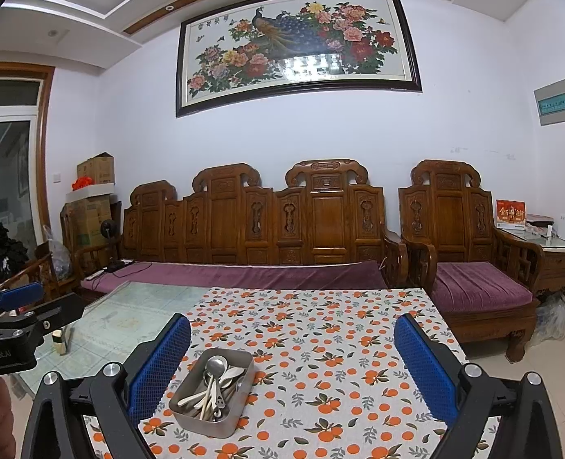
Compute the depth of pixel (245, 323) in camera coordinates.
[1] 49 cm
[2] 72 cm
2
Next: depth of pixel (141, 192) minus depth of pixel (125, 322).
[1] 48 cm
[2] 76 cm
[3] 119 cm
3
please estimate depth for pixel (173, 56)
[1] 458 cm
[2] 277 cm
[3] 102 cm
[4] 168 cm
4
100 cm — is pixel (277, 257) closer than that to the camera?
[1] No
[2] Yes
1
